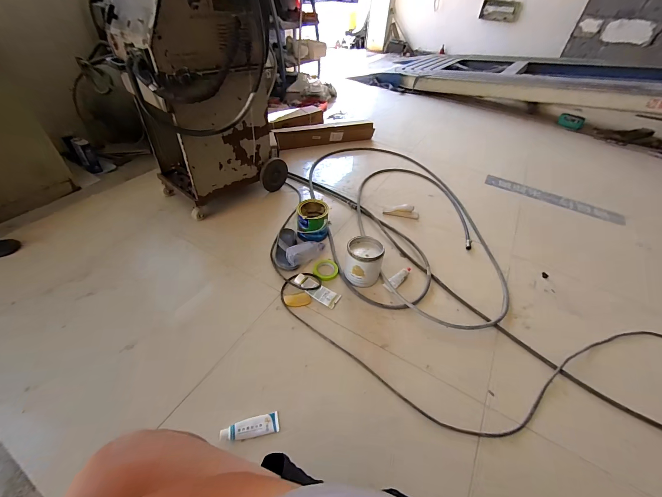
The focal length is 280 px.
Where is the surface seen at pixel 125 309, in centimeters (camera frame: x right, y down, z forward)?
(-89.6, 26.4, 124.0)

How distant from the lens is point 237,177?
153.4cm

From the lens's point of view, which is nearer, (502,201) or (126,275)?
(126,275)

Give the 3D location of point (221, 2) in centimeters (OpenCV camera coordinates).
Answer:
(-41.4, -93.2, 107.9)

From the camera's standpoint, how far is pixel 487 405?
0.90 metres

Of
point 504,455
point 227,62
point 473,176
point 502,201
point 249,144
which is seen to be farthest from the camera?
point 473,176

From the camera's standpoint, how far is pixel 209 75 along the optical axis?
3.829 feet

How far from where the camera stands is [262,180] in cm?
160.4

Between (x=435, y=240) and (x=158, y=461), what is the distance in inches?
55.08

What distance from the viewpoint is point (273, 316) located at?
1074mm

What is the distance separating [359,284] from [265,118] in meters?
0.99

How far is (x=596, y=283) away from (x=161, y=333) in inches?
78.22

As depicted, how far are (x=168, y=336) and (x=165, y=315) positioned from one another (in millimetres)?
163

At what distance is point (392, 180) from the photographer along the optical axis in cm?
188.6

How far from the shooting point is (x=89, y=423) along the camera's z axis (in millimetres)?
997

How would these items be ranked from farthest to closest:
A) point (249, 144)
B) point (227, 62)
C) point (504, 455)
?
point (249, 144) → point (227, 62) → point (504, 455)

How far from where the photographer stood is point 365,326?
106.6 cm

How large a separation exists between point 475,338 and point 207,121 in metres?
1.42

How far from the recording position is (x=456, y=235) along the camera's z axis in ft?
4.89

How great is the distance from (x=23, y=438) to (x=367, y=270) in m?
1.20

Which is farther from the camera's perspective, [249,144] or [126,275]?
[249,144]

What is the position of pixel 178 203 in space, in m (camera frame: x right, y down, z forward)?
(-0.868, -0.256, 1.621)
